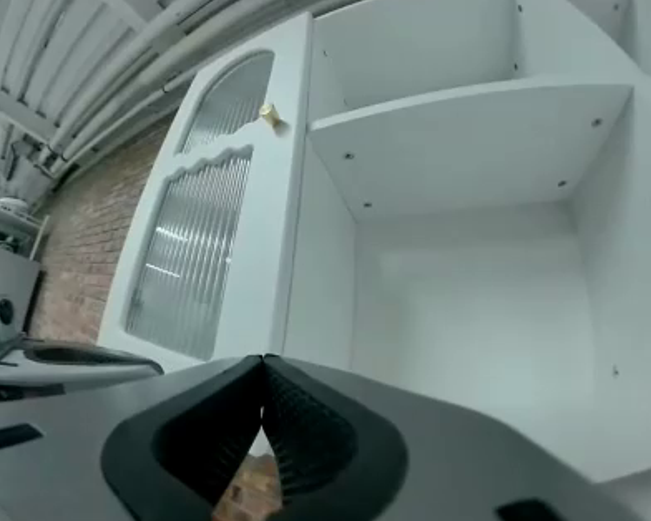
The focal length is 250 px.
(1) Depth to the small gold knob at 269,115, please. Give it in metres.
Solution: Roughly 0.253 m
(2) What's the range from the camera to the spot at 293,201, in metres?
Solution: Roughly 0.239 m
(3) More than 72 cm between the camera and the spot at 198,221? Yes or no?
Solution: No
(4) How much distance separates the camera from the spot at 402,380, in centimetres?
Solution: Roughly 38.3 cm
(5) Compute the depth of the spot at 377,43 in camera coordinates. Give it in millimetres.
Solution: Roughly 413 mm
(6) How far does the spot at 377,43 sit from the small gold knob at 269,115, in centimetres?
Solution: Roughly 36.4 cm
